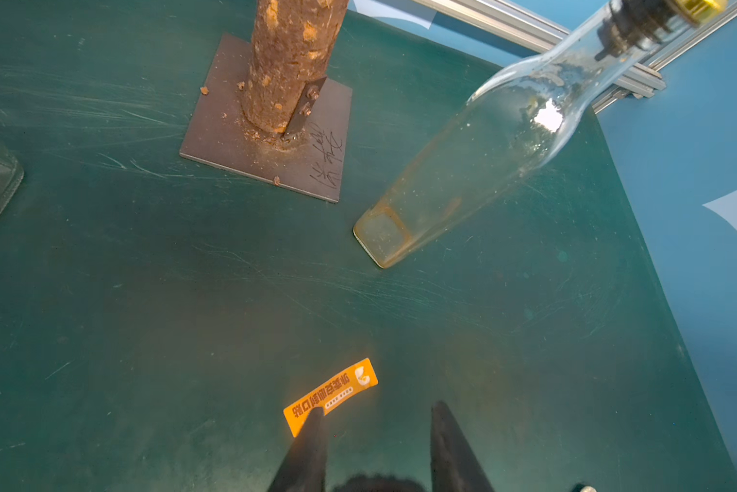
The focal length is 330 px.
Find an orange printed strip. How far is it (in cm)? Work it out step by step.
Pixel: (355, 379)
Edges: (288, 423), (372, 369)
Size in pixels = √((372 - 288)² + (423 - 369)²) = 100 px
Actual size ≈ 7.6 cm
Depth = focal length × actual size / size in pixels = 330 × 7.6 / 100 = 25.1 cm
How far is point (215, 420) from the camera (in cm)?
22.5
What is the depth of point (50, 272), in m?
0.21
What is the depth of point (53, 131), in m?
0.24
